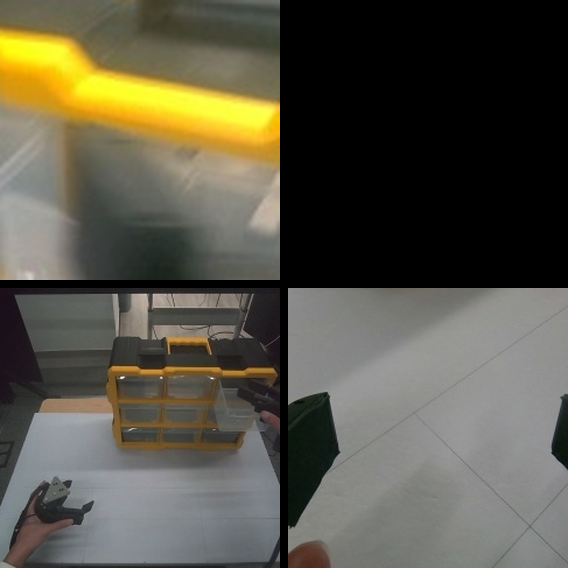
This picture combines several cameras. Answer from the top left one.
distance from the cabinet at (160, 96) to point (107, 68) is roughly 23 mm
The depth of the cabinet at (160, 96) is 169 mm.
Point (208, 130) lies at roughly 160 mm from the camera.
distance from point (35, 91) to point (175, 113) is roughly 41 mm
